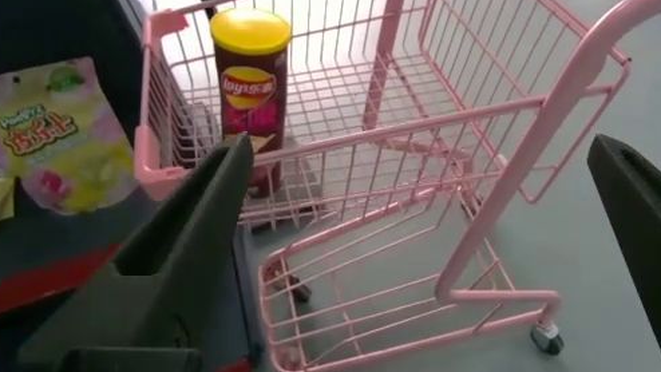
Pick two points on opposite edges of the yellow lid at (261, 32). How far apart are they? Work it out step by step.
Physical size: about 6.9 cm
Edge pixels: (210, 29), (291, 35)
Size in the image = sqrt((291 - 210)^2 + (35 - 29)^2) = 81 px
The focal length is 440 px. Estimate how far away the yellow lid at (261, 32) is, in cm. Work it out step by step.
Depth = focal length * physical size / size in the image = 440 * 6.9 / 81 = 37.5 cm
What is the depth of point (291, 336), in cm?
95.4
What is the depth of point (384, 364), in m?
0.98
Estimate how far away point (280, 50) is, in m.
0.39
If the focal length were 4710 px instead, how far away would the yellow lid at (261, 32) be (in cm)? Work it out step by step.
Depth = focal length * physical size / size in the image = 4710 * 6.9 / 81 = 401.2 cm
